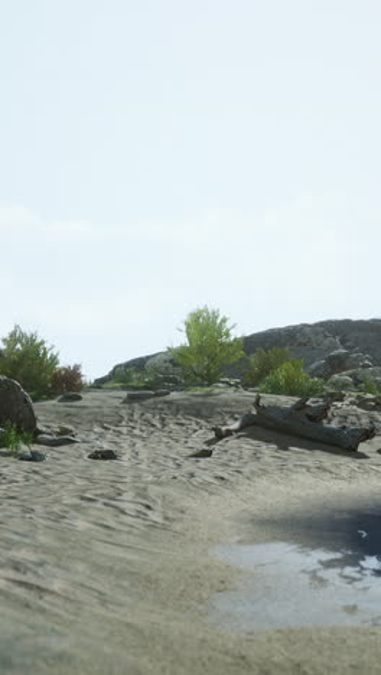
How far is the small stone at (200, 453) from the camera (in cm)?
1007.8
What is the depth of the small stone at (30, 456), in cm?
899.2
